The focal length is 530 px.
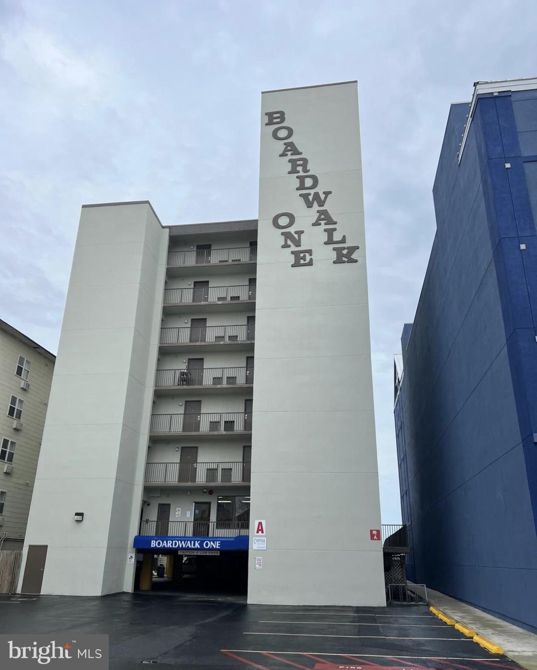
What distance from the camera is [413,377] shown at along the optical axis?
37.4 meters

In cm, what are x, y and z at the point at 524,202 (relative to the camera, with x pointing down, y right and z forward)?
(-405, 785, 1616)

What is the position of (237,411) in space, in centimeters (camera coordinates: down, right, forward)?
(397, -158, 2731)

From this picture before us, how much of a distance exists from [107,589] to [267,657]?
48.3 ft

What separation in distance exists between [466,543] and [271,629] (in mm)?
11153

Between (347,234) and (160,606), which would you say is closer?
(160,606)

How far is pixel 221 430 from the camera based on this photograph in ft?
85.2

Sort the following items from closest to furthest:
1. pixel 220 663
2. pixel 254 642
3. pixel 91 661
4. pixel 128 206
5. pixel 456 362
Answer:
pixel 91 661 < pixel 220 663 < pixel 254 642 < pixel 456 362 < pixel 128 206

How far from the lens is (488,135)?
17.2 meters

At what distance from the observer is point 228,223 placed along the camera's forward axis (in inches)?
1184

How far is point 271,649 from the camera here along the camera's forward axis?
11.1 metres

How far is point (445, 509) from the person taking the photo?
26375 millimetres

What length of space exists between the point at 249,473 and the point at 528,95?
63.4 feet

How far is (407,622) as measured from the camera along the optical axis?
605 inches

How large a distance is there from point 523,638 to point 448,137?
62.7 ft

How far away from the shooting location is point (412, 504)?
134ft

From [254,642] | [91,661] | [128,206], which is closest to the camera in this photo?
[91,661]

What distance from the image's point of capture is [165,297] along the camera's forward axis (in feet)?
98.2

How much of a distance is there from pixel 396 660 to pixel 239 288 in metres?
22.0

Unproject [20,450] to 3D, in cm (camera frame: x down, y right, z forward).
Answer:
(651, -1402, 2980)

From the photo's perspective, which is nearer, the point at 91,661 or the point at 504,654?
the point at 91,661

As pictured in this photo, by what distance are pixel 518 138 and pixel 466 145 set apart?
3.11 metres

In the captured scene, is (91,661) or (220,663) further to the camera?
(220,663)
